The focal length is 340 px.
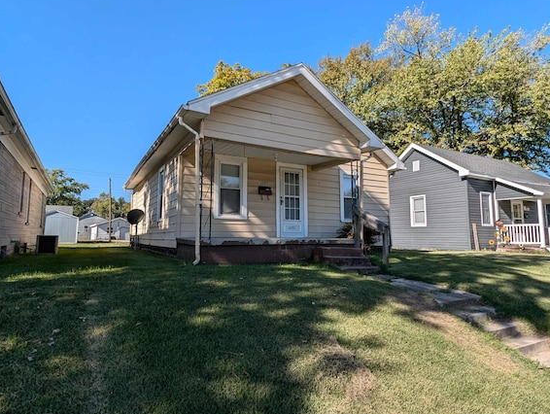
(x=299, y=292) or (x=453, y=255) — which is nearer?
(x=299, y=292)

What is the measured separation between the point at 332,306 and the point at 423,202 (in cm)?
1526

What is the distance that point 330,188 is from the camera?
402 inches

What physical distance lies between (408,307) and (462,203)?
1346 cm

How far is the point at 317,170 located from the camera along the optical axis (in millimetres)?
9927

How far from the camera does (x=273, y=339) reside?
9.71ft

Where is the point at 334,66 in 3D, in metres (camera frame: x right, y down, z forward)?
(4.92, -11.63, 28.38)

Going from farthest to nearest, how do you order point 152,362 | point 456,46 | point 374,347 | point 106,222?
point 106,222 > point 456,46 > point 374,347 > point 152,362

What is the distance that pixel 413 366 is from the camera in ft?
9.54

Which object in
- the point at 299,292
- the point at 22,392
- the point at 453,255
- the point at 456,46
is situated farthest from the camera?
the point at 456,46

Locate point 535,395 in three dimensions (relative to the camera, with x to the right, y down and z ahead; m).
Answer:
(2.15, 1.56, 2.92)

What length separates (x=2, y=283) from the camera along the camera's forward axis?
400 cm

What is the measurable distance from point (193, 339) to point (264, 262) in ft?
14.6

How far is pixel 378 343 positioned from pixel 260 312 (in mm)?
1152

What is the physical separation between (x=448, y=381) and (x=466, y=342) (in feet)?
3.54

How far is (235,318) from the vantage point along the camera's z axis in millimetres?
3272

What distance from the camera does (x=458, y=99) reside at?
80.0ft

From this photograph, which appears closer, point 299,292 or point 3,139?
point 299,292

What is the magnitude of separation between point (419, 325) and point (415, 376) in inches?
44.5

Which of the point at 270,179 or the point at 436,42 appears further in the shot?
the point at 436,42

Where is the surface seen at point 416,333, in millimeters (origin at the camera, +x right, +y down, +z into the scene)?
(1434, 1291, 3543)

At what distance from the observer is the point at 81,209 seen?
2464 inches

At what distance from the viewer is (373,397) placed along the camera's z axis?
7.97 ft
